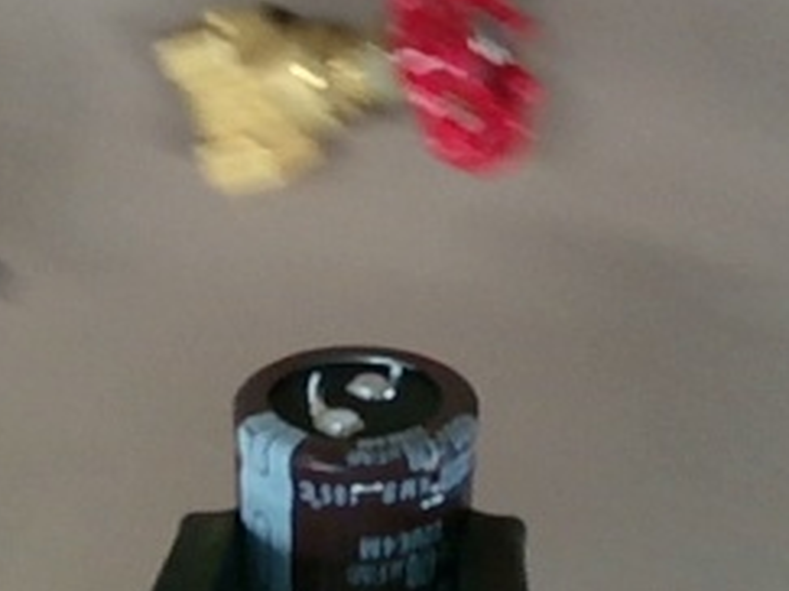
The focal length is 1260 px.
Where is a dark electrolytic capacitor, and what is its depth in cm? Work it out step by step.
Pixel: (355, 436)
Edge pixels: (248, 561), (456, 561)
Span in pixels = 456 - 248 = 208 px
Actual span ≈ 2.5 cm
Depth = focal length · actual span / span in pixels = 1260 · 2.5 / 208 = 15.1 cm
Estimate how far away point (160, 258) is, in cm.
29.6
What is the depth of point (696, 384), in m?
0.305
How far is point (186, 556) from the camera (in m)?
0.148
